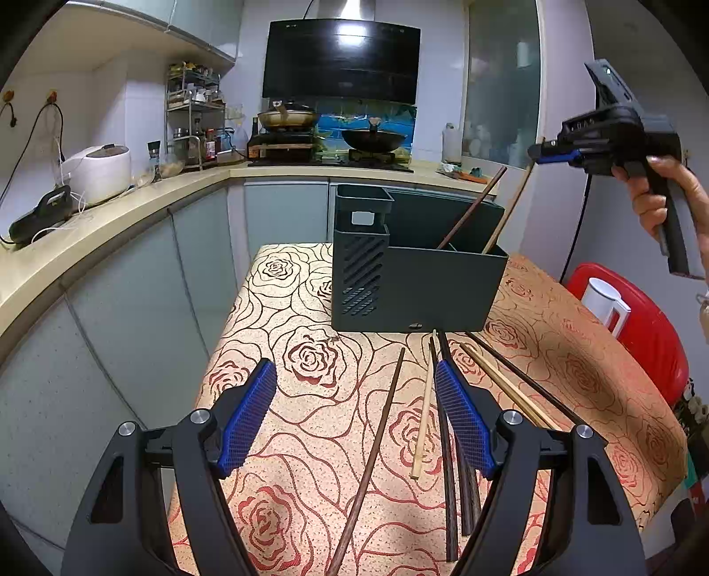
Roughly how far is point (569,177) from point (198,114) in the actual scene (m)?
1.779m
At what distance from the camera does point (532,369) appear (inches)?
11.2in
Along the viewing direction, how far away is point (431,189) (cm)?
108.4cm
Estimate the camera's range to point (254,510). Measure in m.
0.144m
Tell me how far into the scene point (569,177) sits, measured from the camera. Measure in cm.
76.6cm
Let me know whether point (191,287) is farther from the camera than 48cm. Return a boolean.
true
